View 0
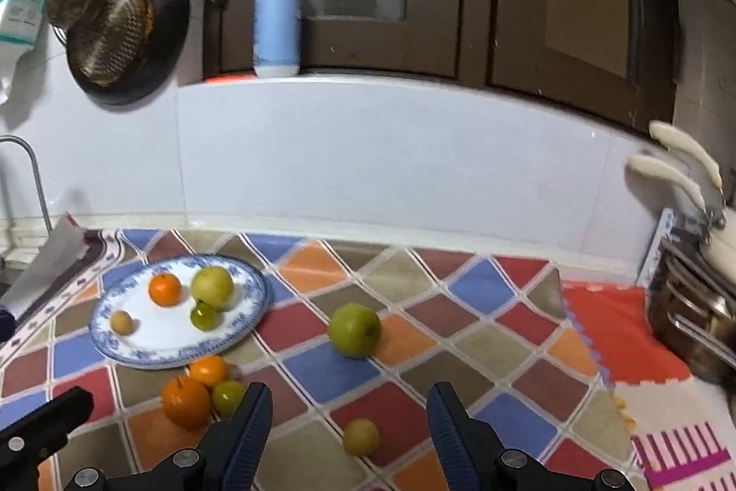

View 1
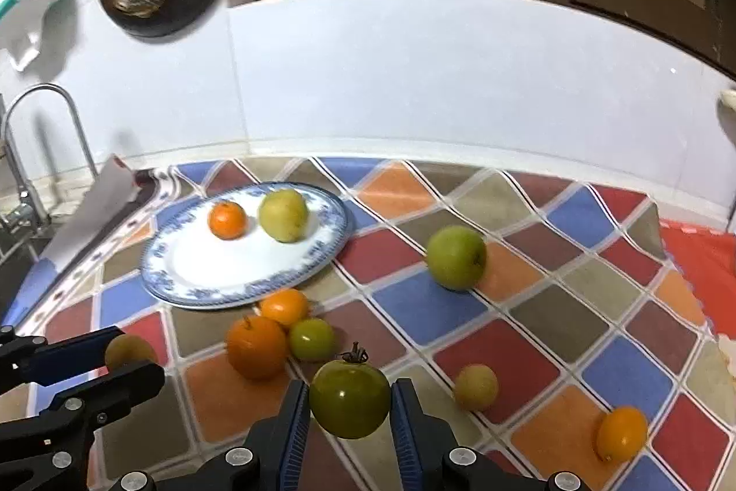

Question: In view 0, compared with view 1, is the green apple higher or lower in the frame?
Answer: Lower

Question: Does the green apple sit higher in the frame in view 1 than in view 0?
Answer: Yes

